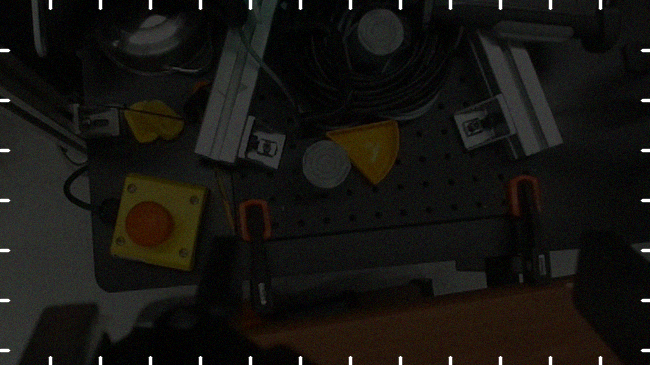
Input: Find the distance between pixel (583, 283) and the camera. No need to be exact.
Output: 16 cm
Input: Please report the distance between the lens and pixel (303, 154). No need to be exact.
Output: 54 cm
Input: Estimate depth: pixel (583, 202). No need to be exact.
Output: 64 cm
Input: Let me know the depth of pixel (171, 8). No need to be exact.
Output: 57 cm
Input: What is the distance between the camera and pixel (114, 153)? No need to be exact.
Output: 59 cm
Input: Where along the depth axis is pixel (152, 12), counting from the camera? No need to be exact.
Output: 57 cm
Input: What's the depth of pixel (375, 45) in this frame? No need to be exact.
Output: 56 cm
